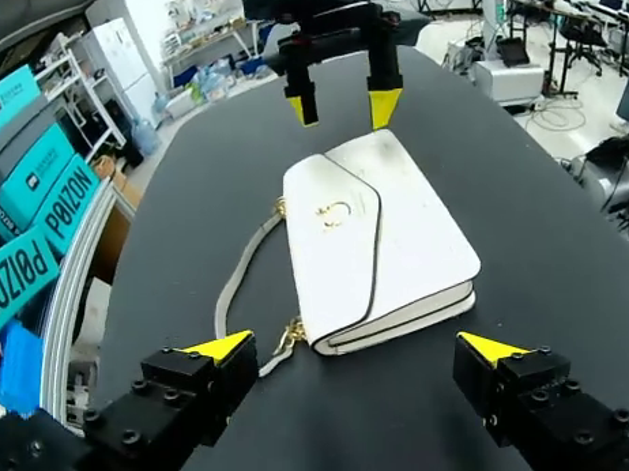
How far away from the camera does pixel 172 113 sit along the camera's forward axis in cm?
362.8

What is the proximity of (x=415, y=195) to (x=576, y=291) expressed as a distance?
0.18 meters

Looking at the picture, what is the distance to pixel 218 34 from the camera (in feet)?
11.97

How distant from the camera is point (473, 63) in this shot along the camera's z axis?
1.66 metres

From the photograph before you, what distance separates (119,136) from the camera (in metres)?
2.92

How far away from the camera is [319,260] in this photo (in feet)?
0.74

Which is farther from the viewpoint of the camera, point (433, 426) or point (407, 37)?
point (407, 37)

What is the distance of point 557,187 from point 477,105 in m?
0.21

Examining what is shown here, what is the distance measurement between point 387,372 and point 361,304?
6.8 cm

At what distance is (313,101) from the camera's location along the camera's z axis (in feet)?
0.95

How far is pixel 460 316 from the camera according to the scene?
0.682 ft

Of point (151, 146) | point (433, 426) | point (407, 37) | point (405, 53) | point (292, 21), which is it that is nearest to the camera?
point (433, 426)

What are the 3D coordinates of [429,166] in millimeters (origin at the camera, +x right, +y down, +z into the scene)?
(138, -85, 324)

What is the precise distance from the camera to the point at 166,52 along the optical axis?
3772 millimetres

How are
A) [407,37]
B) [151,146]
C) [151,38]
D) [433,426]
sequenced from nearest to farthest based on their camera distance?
[433,426]
[407,37]
[151,146]
[151,38]

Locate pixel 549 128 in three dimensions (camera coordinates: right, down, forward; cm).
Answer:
(149.3, -71.9, 131.4)

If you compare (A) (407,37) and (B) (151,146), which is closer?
(A) (407,37)

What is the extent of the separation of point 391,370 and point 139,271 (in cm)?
39.4

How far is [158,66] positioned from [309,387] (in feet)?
17.19

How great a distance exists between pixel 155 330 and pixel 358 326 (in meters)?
0.27

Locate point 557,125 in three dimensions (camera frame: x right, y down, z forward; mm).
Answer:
(1585, -758, 1307)

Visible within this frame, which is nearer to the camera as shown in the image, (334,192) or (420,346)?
(420,346)

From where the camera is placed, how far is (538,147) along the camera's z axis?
284 millimetres
